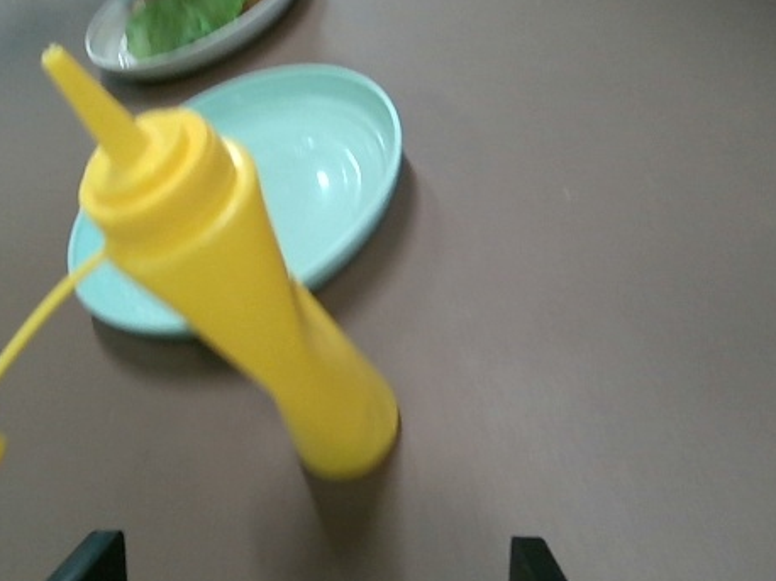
<question>If I wanted my jaws lined up with the yellow mustard bottle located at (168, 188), how far would I slide sideways?
A: 3cm to the left
B: 3cm to the right</question>
<answer>A</answer>
<question>Is the yellow mustard bottle higher or lower than the gripper's aim point in the wrist camera, and by what distance?
A: 9cm up
B: 9cm down</question>
<answer>A</answer>
<question>Tell me whether the jaws would still fall short of the mint green plate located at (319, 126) once pushed 17cm along their axis.
A: Yes
B: No</question>
<answer>A</answer>
<question>Relative to the gripper's current aim, how far over and up or down is the mint green plate?
A: 2cm to the left and 14cm down
B: 2cm to the left and 14cm up</question>
<answer>B</answer>
<question>the depth at the yellow mustard bottle?
A: 14cm
B: 21cm
C: 9cm</question>
<answer>A</answer>
